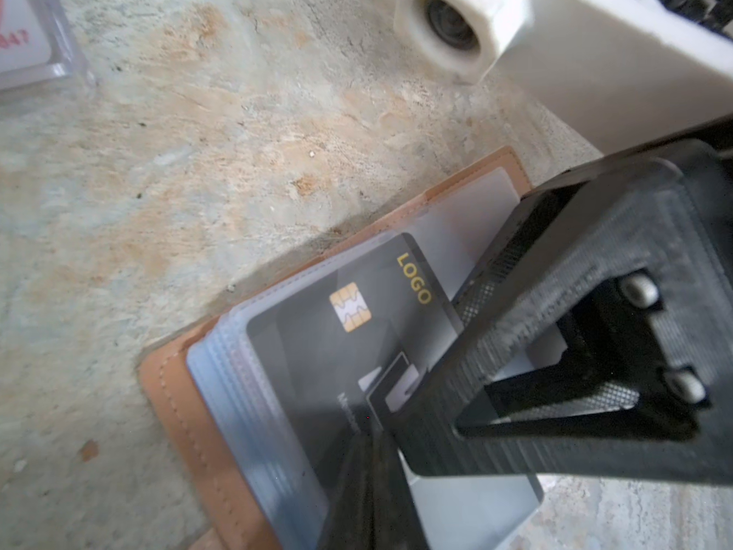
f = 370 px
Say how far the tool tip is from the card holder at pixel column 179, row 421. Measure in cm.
4.8 cm, roughly.
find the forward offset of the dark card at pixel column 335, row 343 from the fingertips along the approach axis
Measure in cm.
Still 1.5 cm.
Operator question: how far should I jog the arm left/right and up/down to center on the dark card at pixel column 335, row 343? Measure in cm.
Slide 1.0 cm left and 1.8 cm up.
